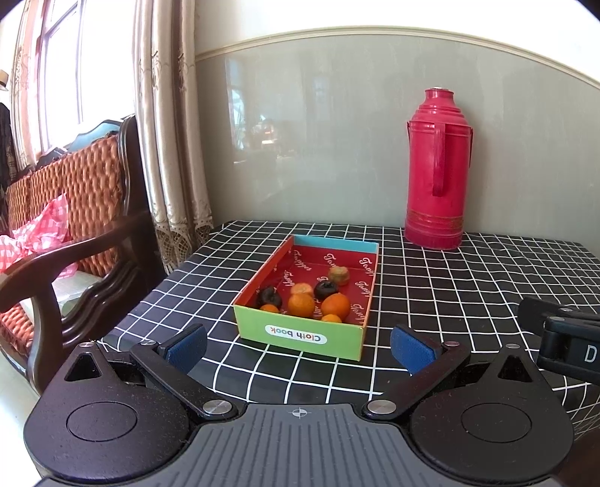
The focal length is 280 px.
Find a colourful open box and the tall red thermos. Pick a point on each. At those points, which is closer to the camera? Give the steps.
Colourful open box: at (300, 336), depth ≈ 32.7 cm
Tall red thermos: at (437, 180), depth ≈ 49.8 cm
Depths: 32.7 < 49.8
Closer: colourful open box
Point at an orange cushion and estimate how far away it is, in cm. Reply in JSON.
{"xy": [71, 209], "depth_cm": 81.3}
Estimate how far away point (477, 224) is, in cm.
66.4
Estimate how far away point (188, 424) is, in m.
0.052
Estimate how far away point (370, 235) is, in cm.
66.7
